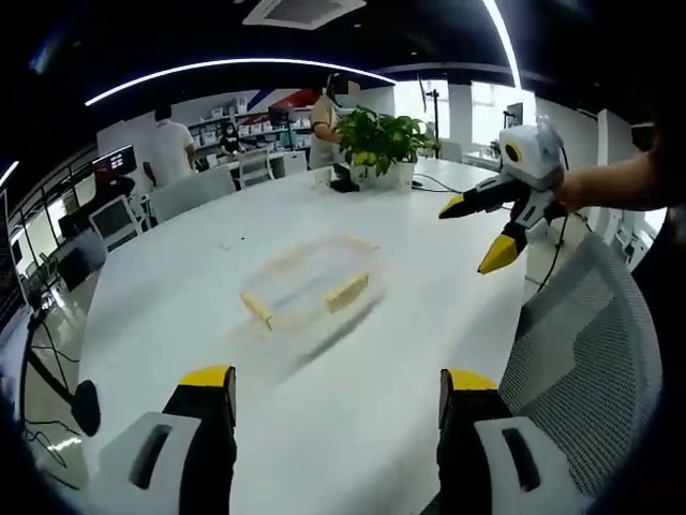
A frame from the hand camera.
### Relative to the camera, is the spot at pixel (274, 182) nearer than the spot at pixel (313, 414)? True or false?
false

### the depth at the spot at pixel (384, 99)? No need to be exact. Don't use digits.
five thousand one hundred forty-five millimetres

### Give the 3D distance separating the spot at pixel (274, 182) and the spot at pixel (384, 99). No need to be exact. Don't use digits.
six thousand one hundred sixty millimetres

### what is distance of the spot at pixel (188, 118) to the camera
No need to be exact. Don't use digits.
three thousand eight hundred eleven millimetres

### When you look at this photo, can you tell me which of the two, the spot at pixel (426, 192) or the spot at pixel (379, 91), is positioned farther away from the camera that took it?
the spot at pixel (379, 91)

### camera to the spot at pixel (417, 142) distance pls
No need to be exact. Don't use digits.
six hundred ninety-six millimetres

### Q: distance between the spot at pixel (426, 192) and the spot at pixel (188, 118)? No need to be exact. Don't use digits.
six thousand one hundred twelve millimetres

